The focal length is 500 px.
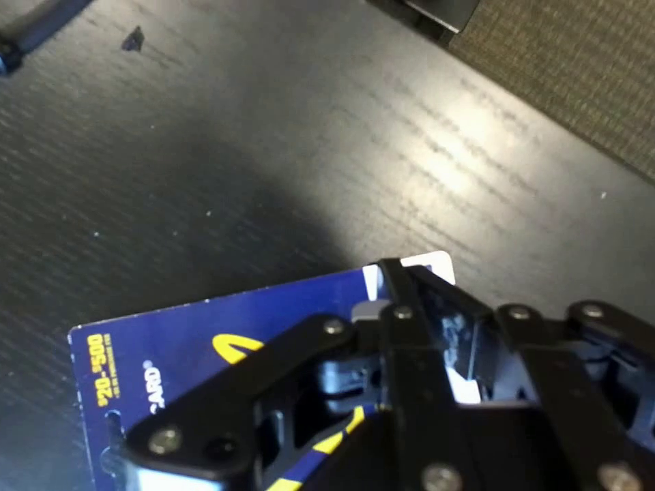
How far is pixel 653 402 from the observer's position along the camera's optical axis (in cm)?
10.2

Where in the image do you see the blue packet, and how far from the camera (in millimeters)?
[181, 340], 174 millimeters

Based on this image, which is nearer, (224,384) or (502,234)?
(224,384)

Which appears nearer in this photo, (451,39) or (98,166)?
(98,166)

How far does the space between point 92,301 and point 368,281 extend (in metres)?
0.10

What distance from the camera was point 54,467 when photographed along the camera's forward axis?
17.5 centimetres

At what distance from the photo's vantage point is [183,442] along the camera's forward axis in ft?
0.28

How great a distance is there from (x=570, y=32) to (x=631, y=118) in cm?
20.1

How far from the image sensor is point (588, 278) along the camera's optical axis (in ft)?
0.58

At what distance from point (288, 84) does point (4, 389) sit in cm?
14.7

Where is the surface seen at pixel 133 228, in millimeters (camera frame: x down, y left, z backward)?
(-6, 69, -176)

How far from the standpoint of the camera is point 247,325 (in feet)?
0.57

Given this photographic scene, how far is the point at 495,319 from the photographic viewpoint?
126 mm

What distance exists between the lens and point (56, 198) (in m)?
0.18

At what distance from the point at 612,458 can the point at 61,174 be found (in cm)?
17.9

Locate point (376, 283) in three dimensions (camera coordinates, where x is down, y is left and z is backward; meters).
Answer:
(0.013, -0.017, -0.172)

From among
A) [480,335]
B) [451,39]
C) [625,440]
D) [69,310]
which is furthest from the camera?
[451,39]

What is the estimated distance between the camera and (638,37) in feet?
3.13
